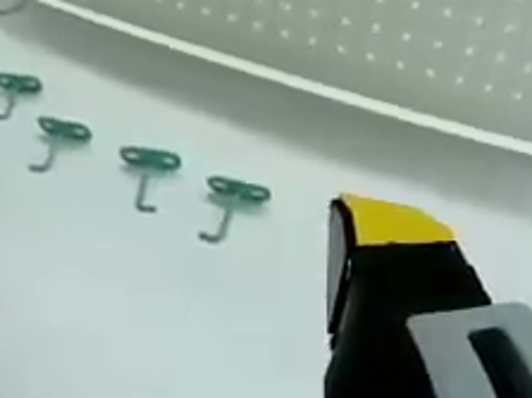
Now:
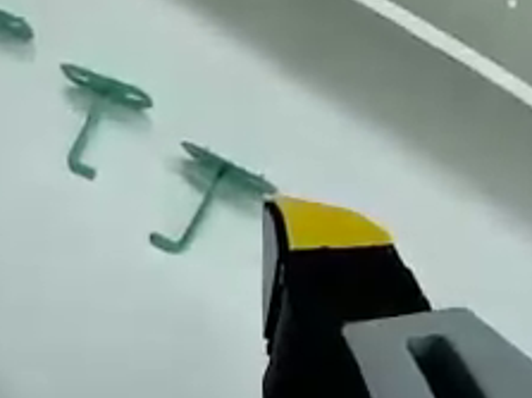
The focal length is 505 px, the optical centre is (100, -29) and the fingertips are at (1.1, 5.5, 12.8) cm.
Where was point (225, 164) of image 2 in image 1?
[239, 185]
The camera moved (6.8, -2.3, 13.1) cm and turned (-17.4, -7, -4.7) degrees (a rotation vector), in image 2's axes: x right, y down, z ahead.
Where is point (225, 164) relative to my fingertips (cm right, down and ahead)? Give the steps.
Same point in image 1: (239, 185)
Lens distortion: too large to triangulate
Depth by eye ~ 18.2 cm
Right of the camera ~ 4.9 cm
Down from the camera ~ 7.5 cm
Offset = (right, down, depth) - fingertips = (4.9, 7.5, 18.2) - (1.1, 5.5, 12.8) = (3.8, 2.0, 5.4) cm
Is that point where the fingertips would close? no
